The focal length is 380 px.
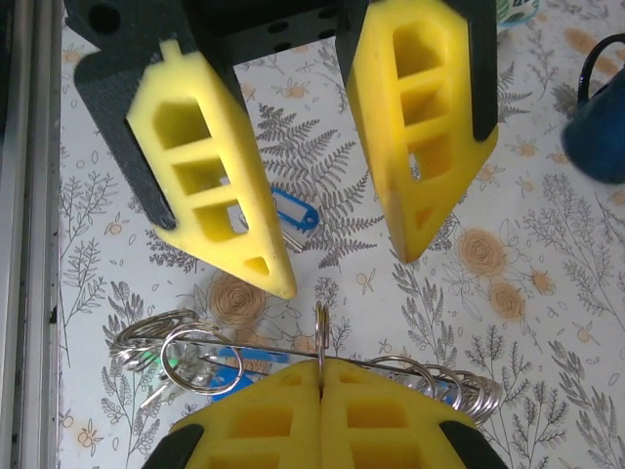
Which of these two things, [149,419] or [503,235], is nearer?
[149,419]

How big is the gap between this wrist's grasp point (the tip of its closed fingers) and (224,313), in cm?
17.7

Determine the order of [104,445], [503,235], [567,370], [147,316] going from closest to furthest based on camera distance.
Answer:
[104,445] < [147,316] < [567,370] < [503,235]

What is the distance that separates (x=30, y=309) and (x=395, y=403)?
0.265 meters

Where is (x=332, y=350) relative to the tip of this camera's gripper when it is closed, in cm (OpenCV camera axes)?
(1.1, 4.4, 16.7)

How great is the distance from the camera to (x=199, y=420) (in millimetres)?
65

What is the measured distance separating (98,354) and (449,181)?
239 mm

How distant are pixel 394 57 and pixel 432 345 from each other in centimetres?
23.4

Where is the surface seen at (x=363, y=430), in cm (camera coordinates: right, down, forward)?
(0.8, 3.2, 6.1)

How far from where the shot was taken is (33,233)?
0.862ft

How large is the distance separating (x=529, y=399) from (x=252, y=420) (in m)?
0.267

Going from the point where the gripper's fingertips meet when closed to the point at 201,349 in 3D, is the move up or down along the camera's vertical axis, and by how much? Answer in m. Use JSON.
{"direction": "down", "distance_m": 0.035}

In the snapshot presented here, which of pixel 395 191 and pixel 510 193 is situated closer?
pixel 395 191

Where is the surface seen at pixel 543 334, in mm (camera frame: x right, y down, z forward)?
(173, 76, 287)

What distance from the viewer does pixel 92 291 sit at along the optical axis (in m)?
0.251

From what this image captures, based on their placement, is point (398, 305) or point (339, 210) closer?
point (398, 305)

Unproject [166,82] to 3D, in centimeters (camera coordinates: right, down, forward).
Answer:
(-3.0, -3.1, 7.7)

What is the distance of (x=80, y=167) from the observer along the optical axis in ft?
0.934

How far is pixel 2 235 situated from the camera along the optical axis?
257mm

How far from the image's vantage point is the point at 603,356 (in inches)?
11.31

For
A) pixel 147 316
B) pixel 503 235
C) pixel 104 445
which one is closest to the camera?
pixel 104 445

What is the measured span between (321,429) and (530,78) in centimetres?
45.4

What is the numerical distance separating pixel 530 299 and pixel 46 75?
436 mm

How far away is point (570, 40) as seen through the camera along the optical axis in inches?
17.28

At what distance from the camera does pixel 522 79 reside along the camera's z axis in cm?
39.9

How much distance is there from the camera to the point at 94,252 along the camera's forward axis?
26.1cm

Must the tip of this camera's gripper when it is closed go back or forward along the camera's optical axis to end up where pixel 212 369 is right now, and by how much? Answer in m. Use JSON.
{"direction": "forward", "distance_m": 0.142}
